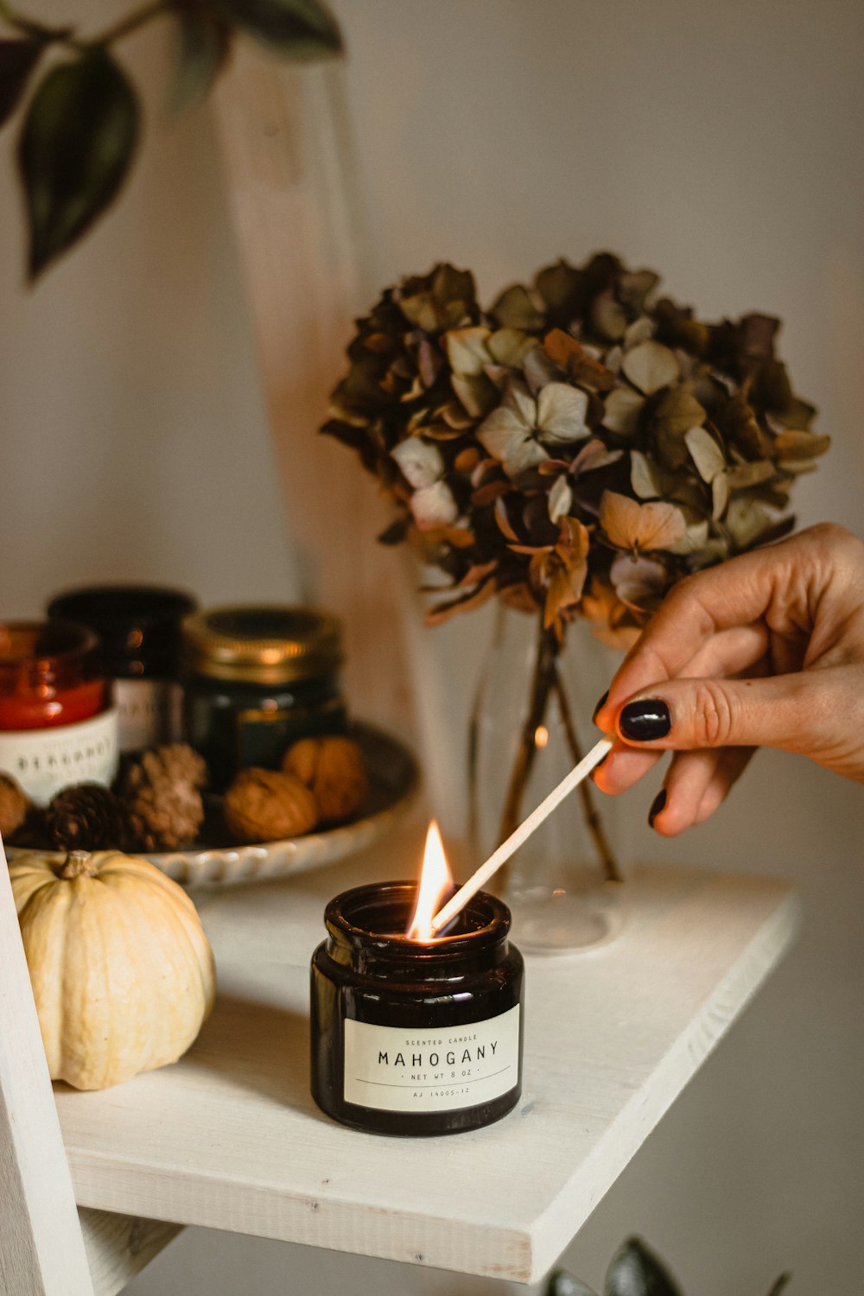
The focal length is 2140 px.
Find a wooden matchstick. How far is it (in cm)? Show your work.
Position in the image: (519, 834)
Edge pixels: (431, 927), (610, 738)
Span in pixels = sqrt((610 - 431)^2 + (927 - 738)^2) = 260 px
Physical span ≈ 8.2 cm
Depth = focal length * physical span / span in pixels = 2140 * 8.2 / 260 = 67.5 cm
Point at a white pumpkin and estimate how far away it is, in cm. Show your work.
Position in the image: (111, 964)
Edge pixels: (74, 853), (144, 1068)
Span in pixels = sqrt((144 - 74)^2 + (1068 - 853)^2) = 226 px
Physical span ≈ 7.1 cm
Depth = focal length * physical span / span in pixels = 2140 * 7.1 / 226 = 67.2 cm
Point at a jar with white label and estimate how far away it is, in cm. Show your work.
Position in the image: (415, 1015)
Edge pixels: (391, 883), (438, 1132)
Span in pixels = sqrt((438 - 391)^2 + (1132 - 883)^2) = 253 px
Physical span ≈ 7.6 cm
Depth = focal length * physical span / span in pixels = 2140 * 7.6 / 253 = 64.3 cm
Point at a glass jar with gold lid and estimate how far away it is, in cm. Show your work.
Position in the image: (258, 683)
Edge pixels: (201, 753), (320, 612)
Span in pixels = sqrt((320 - 201)^2 + (753 - 612)^2) = 185 px
Physical span ≈ 7.3 cm
Depth = focal length * physical span / span in pixels = 2140 * 7.3 / 185 = 84.4 cm
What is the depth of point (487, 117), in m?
0.950
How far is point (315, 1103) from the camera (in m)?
0.666
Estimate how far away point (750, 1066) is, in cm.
98.7
